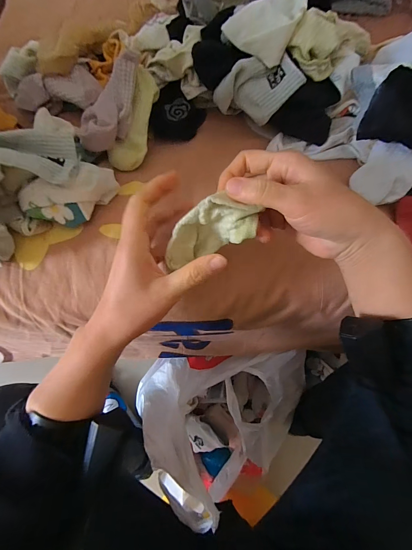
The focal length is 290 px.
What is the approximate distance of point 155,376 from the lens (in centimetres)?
57.4

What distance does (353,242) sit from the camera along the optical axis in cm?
23.7

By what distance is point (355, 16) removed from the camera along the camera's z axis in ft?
1.55

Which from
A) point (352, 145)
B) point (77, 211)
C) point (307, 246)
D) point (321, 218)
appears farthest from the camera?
point (352, 145)

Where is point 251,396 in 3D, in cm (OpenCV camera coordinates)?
(9.8, 26.4, 61.5)

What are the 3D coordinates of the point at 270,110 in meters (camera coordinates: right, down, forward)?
(0.074, -0.188, 0.337)

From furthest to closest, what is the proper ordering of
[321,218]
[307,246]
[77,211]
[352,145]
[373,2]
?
[373,2], [352,145], [77,211], [307,246], [321,218]

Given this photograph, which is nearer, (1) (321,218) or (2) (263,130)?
(1) (321,218)

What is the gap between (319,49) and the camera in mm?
306

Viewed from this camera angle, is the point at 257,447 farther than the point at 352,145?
Yes

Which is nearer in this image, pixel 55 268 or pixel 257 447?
pixel 55 268

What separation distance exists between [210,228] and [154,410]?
1.305 ft

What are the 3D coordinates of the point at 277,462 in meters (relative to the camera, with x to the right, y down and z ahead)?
(0.169, 0.444, 0.670)

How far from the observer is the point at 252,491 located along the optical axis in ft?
2.12

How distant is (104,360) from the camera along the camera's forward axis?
0.24 meters

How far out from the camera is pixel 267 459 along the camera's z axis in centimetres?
54.7

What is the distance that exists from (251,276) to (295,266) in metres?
0.05

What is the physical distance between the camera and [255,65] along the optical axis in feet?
1.05

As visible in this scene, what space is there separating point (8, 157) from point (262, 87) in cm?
27.2

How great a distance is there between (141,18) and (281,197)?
1.201 feet

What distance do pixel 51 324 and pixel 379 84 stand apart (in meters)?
0.44

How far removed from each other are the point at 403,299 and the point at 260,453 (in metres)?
0.41

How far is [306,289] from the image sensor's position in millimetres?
328
